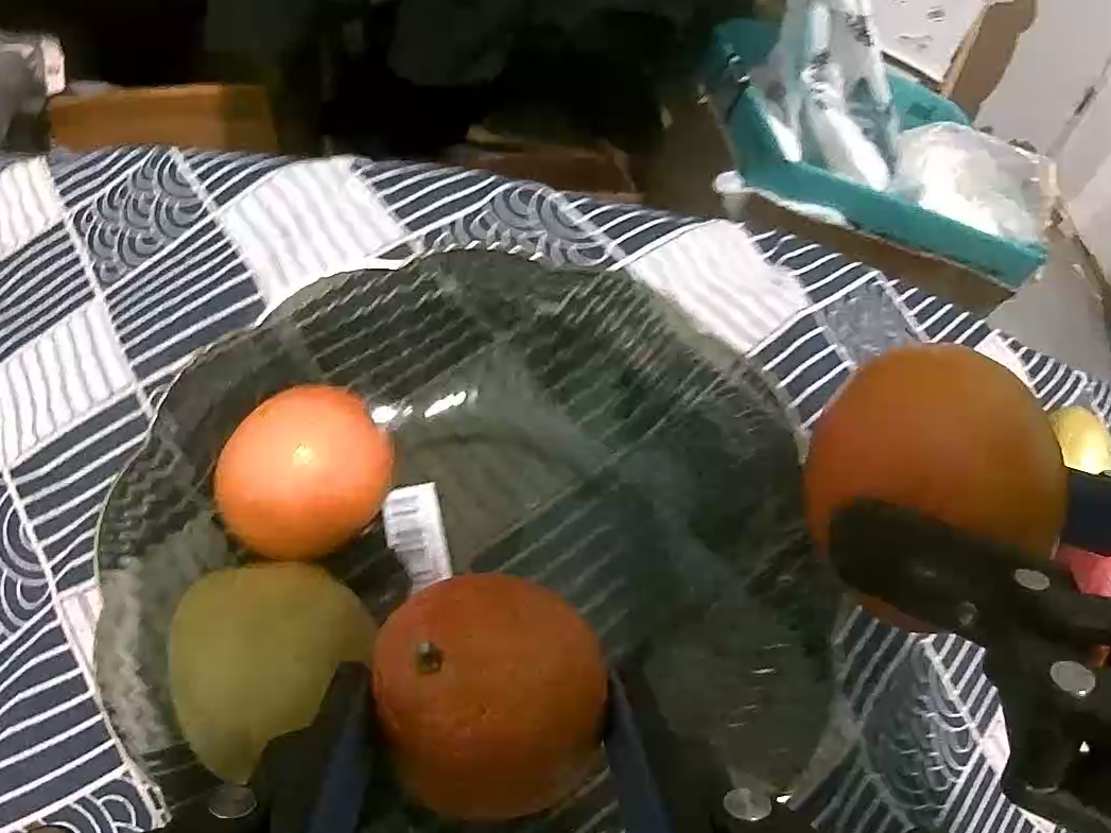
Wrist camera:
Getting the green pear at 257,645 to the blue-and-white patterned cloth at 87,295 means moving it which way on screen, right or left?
left
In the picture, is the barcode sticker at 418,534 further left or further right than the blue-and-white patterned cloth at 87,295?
right
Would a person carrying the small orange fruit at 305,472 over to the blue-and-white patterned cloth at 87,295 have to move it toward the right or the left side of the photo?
left
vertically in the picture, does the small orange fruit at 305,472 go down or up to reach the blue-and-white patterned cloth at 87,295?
up
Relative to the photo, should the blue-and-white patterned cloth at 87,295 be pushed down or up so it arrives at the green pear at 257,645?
down
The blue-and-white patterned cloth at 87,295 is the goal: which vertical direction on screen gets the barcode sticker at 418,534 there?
up
